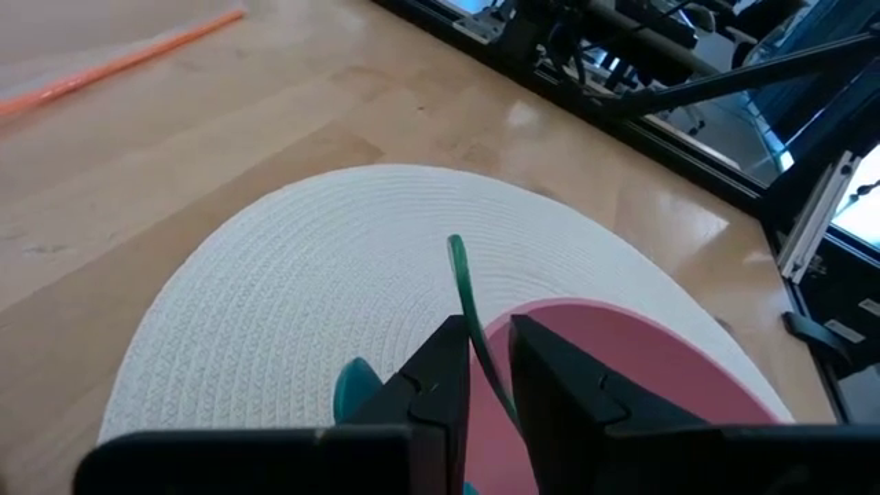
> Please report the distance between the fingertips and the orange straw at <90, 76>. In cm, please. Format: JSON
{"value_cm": 30.9}
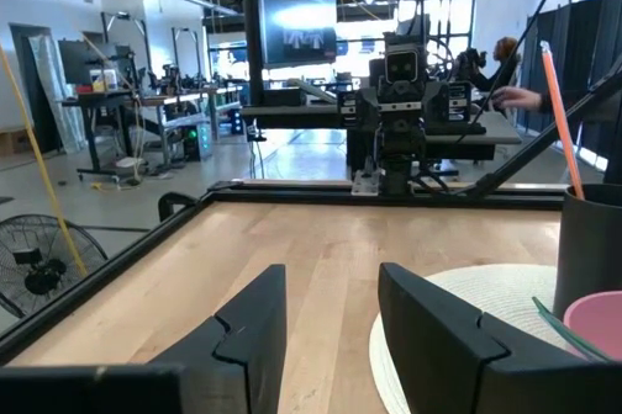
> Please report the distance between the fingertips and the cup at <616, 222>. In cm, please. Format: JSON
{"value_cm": 33.1}
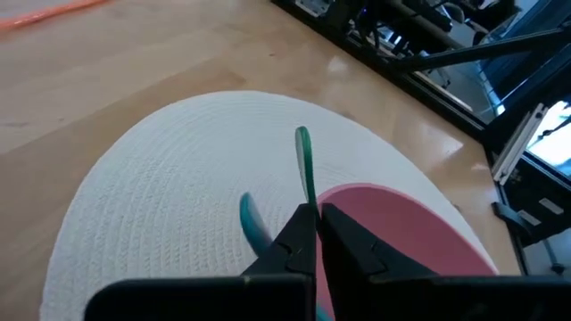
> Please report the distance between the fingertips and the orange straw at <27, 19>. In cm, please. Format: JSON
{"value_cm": 30.9}
